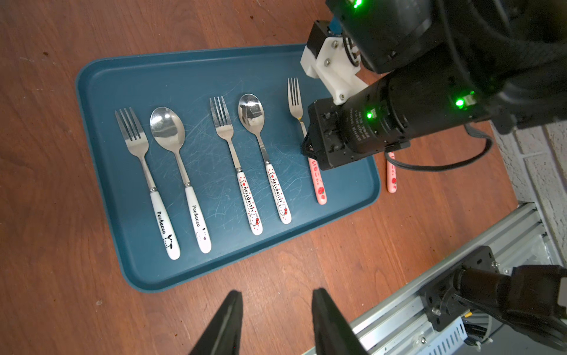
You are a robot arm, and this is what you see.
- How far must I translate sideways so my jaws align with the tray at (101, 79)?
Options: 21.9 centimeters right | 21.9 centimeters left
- 21.9 centimeters left
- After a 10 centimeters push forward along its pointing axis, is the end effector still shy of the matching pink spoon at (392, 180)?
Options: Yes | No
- Yes
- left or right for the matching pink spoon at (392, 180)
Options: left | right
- right
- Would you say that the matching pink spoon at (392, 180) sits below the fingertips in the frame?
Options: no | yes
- no
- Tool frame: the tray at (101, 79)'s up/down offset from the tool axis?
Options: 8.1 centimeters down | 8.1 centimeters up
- 8.1 centimeters up
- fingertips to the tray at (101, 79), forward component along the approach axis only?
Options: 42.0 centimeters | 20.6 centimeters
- 20.6 centimeters
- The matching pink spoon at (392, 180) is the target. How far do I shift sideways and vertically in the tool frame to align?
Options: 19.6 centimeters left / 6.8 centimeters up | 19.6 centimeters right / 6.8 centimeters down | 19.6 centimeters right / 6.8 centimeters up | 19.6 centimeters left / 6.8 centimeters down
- 19.6 centimeters right / 6.8 centimeters down
